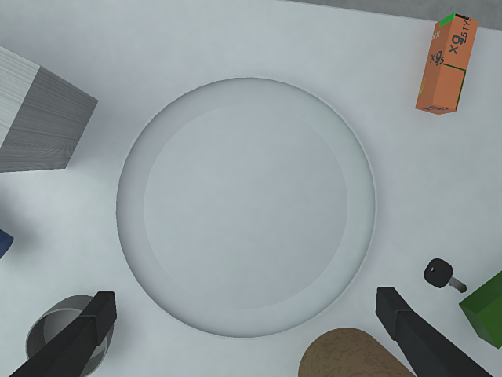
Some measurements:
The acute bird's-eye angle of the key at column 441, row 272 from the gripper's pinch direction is 33 deg.
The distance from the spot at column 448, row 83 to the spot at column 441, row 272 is 16.3 cm.
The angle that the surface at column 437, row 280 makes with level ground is 0 deg.
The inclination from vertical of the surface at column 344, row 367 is 1 deg.
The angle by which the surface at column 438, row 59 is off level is 90 deg.
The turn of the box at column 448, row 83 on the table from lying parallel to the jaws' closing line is 77 deg.
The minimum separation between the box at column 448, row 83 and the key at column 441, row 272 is 12.7 cm.
